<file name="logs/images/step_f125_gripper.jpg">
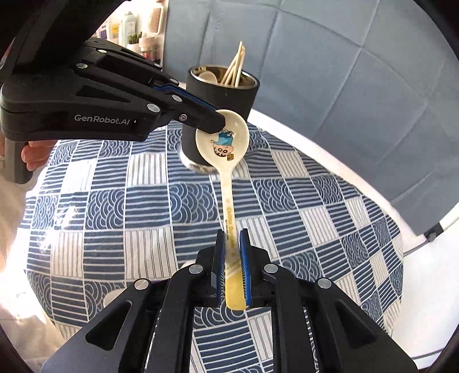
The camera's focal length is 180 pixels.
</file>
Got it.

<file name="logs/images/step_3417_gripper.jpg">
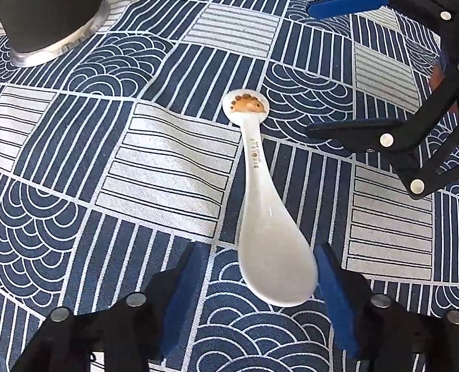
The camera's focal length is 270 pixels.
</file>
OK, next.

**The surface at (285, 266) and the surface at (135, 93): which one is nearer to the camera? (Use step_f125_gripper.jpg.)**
The surface at (135, 93)

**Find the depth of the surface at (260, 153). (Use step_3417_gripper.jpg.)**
Approx. 6.2 inches

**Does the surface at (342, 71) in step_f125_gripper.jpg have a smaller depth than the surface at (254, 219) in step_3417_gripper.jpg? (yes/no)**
No

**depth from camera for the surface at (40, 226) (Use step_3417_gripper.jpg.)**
Approx. 5.3 inches

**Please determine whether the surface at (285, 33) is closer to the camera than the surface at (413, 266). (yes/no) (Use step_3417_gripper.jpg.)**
No

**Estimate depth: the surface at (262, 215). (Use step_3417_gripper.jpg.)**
Approx. 5.4 inches

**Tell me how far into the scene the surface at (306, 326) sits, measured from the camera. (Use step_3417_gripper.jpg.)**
Approx. 4.9 inches

